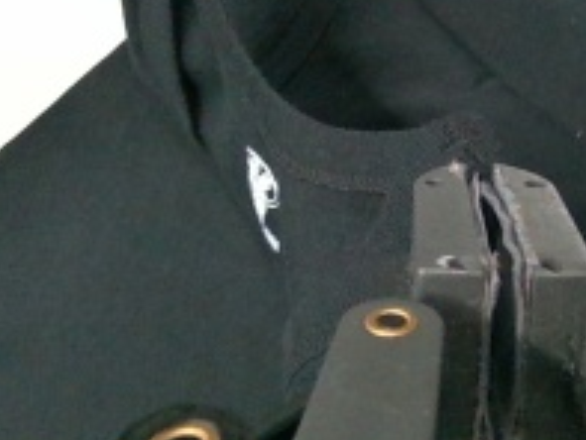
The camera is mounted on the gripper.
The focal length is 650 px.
closer to viewer the surface at <58, 283> vs the surface at <542, 200>	the surface at <542, 200>
measured depth of the surface at <400, 376>	61 millimetres
Distance (the surface at <542, 200>, the surface at <525, 138>)	128 millimetres
the surface at <370, 16> / the surface at <400, 376> distance	232 millimetres
the surface at <525, 138> observed depth	208 millimetres
